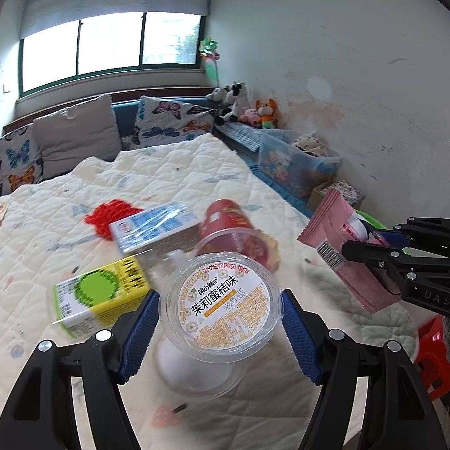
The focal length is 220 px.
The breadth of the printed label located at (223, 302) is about 2.1 inches.
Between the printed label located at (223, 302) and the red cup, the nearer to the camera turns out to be the printed label.
